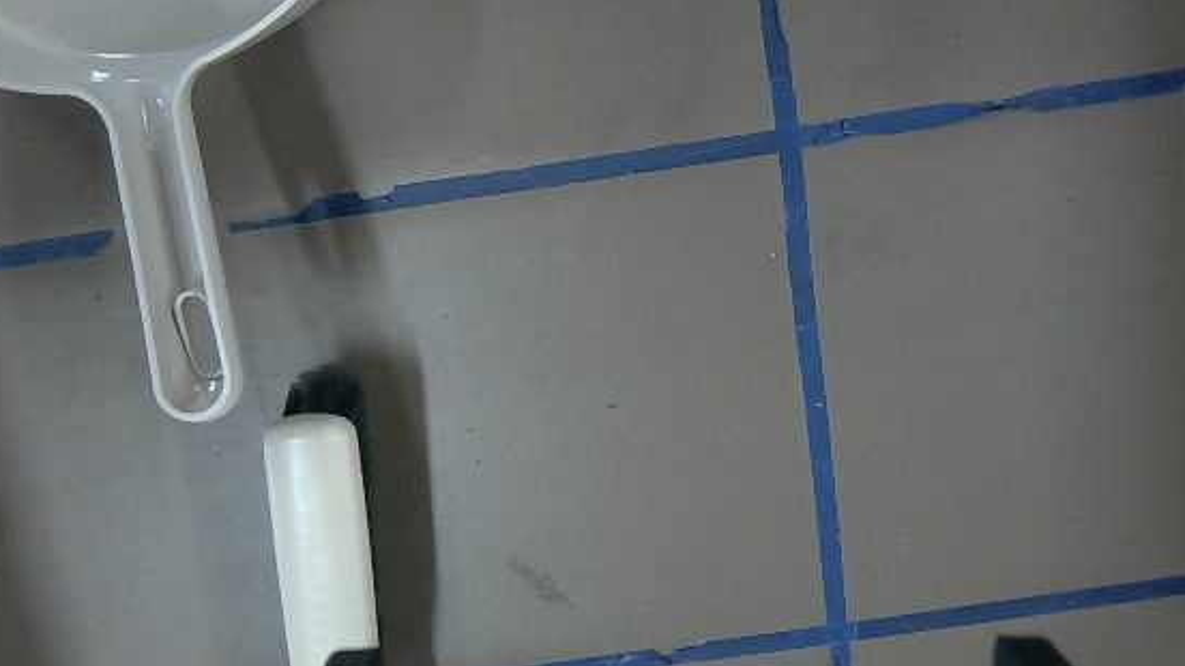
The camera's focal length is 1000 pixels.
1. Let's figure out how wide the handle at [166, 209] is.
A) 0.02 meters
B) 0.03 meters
B
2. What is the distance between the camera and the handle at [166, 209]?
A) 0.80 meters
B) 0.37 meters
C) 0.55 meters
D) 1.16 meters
B
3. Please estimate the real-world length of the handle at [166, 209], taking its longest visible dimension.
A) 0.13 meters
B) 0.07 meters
A
